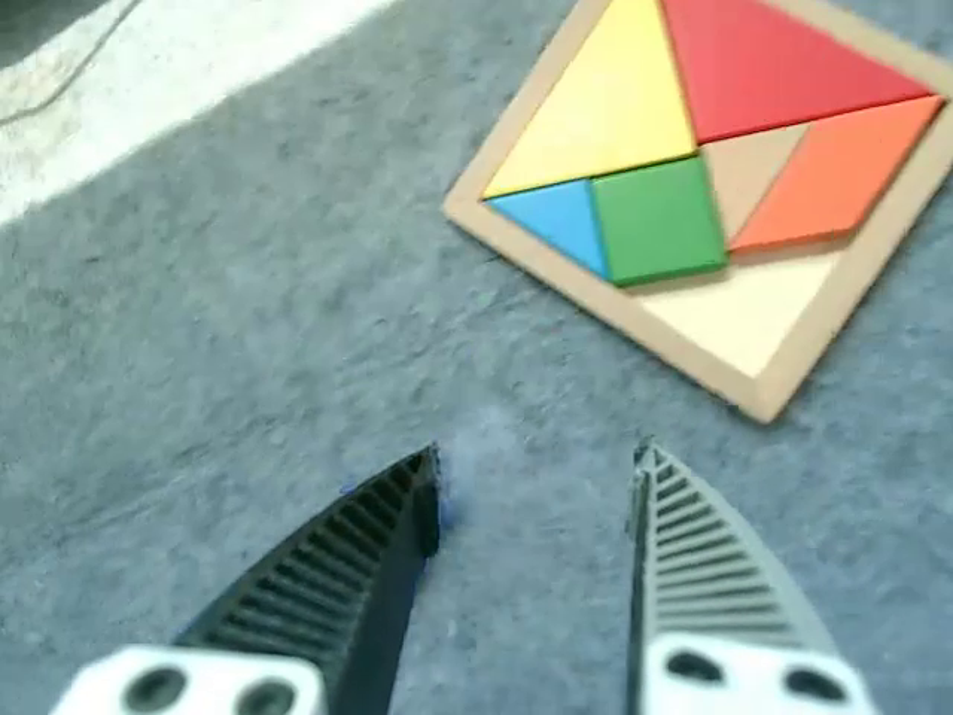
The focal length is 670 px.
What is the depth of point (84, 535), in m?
0.253
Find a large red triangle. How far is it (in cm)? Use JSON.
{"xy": [775, 67], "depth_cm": 20.2}
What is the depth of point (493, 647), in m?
0.219
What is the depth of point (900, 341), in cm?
20.0
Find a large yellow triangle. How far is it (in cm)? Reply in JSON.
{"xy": [618, 112], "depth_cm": 21.0}
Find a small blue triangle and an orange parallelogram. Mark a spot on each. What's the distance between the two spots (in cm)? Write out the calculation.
Small blue triangle: pixel (559, 216), depth ≈ 21.2 cm
Orange parallelogram: pixel (834, 170), depth ≈ 19.7 cm
Gap across the image ≈ 7.9 cm
Depth gap = 21.2 − 19.7 = 1.5 cm
Straight-line distance = √(gap across the image² + depth gap²) = √(7.9² + 1.5²) = 8.0 cm
